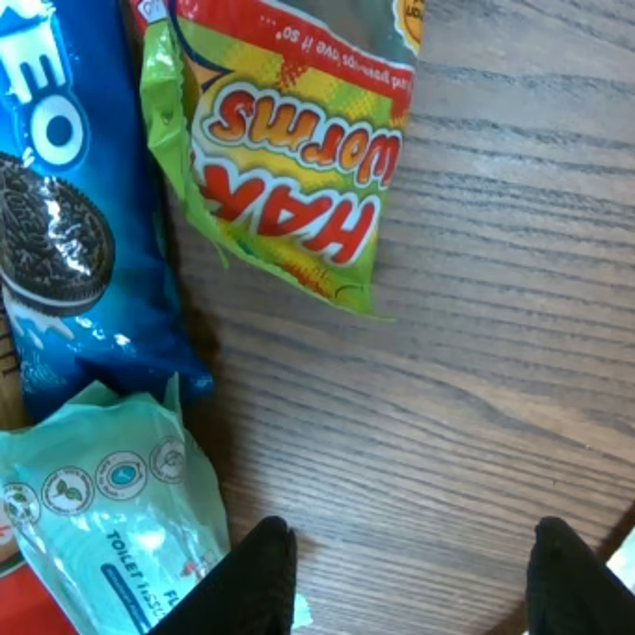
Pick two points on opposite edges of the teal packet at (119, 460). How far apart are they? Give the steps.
Physical size ≈ 6.0 cm
Opposite edges: (21, 545), (179, 409)
Apparent size = √((179 − 21)² + (545 − 409)²) = 208 px
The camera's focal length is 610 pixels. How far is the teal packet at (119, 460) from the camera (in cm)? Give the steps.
Depth = focal length × physical size ÷ apparent size = 610 × 6.0 ÷ 208 = 17.6 cm
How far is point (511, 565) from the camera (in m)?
0.254
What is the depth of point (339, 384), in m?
0.223
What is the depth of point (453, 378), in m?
0.226
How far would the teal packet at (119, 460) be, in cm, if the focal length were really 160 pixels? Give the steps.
Depth = focal length × physical size ÷ apparent size = 160 × 6.0 ÷ 208 = 4.6 cm
